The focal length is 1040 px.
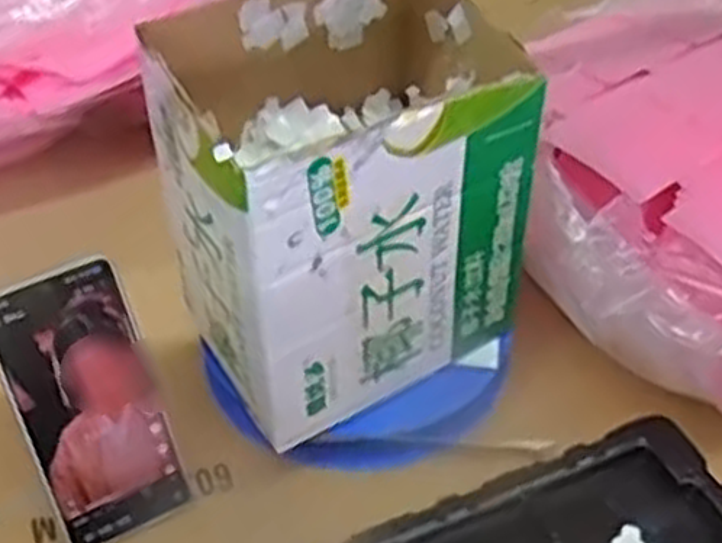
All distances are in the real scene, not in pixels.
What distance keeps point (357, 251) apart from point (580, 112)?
0.679ft

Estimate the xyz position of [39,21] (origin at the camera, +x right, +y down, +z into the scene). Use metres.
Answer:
(-0.267, -0.208, 0.860)

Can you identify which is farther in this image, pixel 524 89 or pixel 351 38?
pixel 351 38

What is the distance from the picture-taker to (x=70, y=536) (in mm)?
590

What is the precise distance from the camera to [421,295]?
0.598 metres

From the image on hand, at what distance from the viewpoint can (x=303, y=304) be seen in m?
0.540

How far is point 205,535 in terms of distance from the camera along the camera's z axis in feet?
1.988

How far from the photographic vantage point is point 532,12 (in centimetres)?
123.7

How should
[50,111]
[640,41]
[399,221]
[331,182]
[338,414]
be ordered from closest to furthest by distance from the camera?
[331,182] < [399,221] < [338,414] < [640,41] < [50,111]

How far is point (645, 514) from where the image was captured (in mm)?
670

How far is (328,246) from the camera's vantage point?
1.719 feet

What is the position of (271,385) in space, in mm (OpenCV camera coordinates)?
(-49, 63, 573)

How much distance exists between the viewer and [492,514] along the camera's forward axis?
560 millimetres

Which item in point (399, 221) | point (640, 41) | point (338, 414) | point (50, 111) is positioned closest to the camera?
point (399, 221)

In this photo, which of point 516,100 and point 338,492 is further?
point 338,492

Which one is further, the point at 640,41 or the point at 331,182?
the point at 640,41

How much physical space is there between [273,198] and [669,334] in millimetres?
230

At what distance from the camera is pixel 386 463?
647 millimetres

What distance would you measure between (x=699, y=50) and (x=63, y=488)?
0.495m

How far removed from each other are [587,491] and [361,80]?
1.004 ft

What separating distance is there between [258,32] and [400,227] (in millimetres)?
143

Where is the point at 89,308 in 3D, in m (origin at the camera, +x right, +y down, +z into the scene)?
(-0.151, 0.020, 0.571)

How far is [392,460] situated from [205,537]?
0.408 ft
